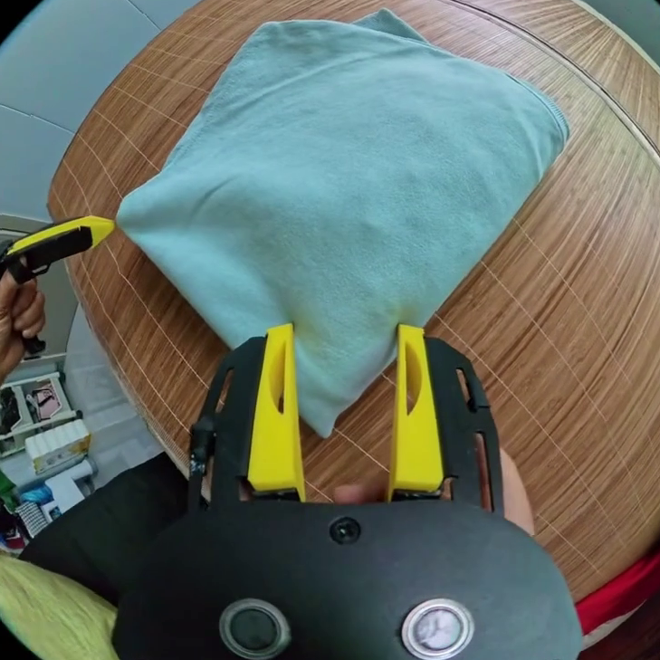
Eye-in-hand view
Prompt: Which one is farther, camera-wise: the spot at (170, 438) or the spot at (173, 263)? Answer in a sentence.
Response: The spot at (170, 438) sits farther back.

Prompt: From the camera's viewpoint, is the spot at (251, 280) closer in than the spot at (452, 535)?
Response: no

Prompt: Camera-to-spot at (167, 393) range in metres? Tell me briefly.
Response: Approximately 0.26 m.

